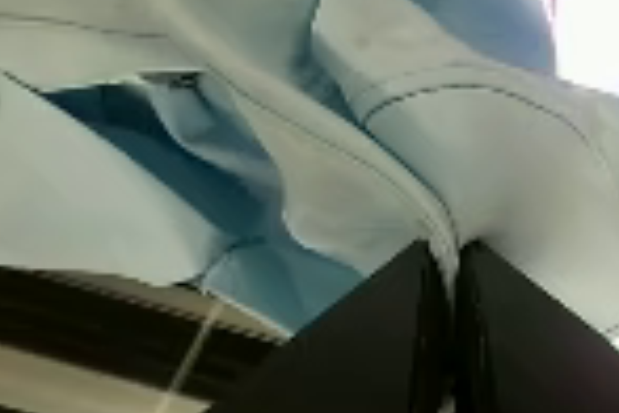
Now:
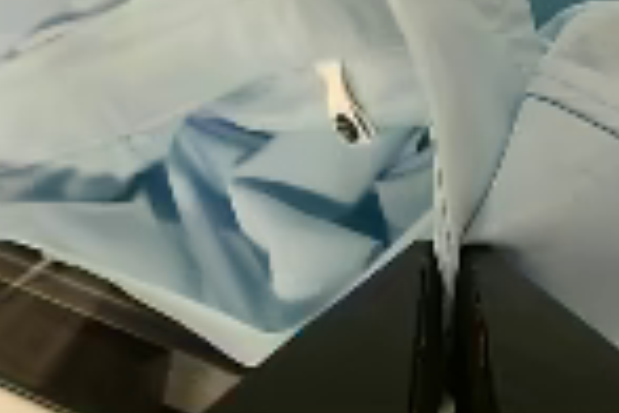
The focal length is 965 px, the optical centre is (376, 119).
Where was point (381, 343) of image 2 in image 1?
on the gripper
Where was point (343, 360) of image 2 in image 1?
on the gripper
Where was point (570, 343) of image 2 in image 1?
on the gripper
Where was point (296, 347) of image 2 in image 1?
on the gripper
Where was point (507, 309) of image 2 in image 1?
on the gripper
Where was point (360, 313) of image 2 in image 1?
on the gripper
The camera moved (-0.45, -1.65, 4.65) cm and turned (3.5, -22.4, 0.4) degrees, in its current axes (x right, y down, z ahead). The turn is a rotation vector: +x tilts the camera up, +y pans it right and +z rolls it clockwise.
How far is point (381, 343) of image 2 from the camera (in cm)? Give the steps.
Match in image 1: it moves with the camera, so can't triangulate
Estimated depth ≈ 12.4 cm
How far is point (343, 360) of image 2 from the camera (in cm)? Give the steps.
Match in image 1: it moves with the camera, so can't triangulate
Estimated depth ≈ 11.8 cm
